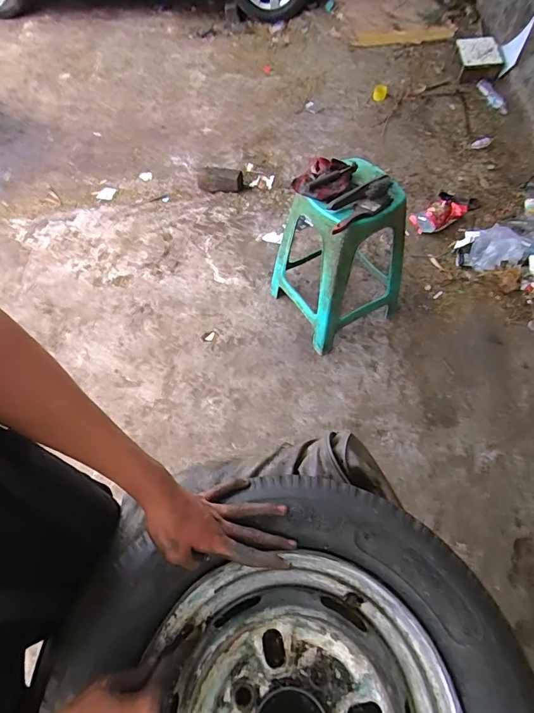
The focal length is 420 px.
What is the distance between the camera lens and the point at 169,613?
452 mm

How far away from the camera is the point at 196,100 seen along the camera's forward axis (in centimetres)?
252.7

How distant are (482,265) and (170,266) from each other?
1.129 metres

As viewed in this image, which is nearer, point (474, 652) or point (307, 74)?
point (474, 652)

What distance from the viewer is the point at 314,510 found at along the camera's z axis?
49.4 centimetres

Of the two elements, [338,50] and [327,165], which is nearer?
[327,165]

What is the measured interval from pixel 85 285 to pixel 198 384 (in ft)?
2.115

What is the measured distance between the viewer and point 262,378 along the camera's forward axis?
4.403 feet

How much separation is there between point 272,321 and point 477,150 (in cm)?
130.3

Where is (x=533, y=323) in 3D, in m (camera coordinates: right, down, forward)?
(0.904, -0.113, 1.424)

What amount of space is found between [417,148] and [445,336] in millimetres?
1093

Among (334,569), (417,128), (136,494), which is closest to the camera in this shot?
(136,494)

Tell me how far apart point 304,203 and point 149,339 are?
681 millimetres

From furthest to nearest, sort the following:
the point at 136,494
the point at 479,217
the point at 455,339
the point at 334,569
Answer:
1. the point at 479,217
2. the point at 455,339
3. the point at 334,569
4. the point at 136,494

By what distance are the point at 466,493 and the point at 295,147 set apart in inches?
67.58

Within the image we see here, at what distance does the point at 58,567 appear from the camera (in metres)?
0.413

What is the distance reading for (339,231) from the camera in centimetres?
101.7

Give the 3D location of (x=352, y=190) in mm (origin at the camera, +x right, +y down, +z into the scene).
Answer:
(219, -426, 1080)

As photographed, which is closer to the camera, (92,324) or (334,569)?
(334,569)

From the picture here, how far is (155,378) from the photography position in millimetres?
1354

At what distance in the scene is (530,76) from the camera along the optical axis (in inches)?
76.17

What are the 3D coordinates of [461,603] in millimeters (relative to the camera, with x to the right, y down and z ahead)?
(203, 257, 438)

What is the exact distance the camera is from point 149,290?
5.073ft
